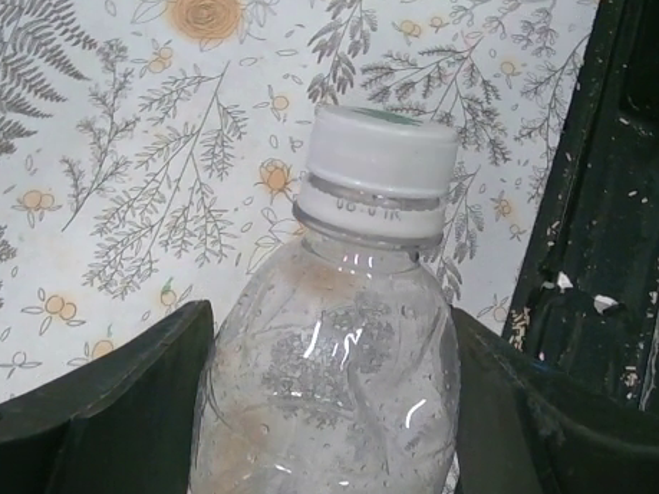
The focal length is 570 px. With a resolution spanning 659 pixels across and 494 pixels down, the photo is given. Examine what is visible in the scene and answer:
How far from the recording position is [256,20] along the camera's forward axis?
35.1 cm

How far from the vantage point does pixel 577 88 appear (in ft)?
1.194

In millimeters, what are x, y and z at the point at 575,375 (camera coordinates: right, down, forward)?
(139, 73, 317)

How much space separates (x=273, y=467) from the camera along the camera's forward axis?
11.0 cm

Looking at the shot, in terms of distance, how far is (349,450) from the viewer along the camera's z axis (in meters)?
0.108

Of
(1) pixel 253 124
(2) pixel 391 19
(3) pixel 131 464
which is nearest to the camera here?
(3) pixel 131 464

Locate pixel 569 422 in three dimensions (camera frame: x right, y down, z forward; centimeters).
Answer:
(3.2, 2.4, 7.5)

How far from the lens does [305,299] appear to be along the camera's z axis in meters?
0.110

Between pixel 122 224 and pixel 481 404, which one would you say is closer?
pixel 481 404

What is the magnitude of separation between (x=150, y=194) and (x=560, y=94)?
262 millimetres

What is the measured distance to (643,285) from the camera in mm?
333

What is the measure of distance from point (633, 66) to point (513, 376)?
13.76 inches

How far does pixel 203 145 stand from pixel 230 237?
0.058 metres

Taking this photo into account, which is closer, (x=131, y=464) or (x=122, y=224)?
(x=131, y=464)

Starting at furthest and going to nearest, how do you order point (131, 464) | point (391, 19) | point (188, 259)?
point (391, 19), point (188, 259), point (131, 464)

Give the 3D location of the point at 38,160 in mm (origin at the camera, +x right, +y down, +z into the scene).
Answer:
(-163, -49, 314)

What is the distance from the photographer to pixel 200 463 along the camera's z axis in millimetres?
121

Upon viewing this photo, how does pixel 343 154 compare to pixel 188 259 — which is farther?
pixel 188 259

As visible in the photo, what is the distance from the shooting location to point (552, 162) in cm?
34.6

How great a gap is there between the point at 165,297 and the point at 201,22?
0.565 ft

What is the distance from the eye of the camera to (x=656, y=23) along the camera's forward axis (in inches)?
14.82

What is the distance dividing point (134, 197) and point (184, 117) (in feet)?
0.184

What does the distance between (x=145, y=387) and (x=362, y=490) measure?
1.84 inches
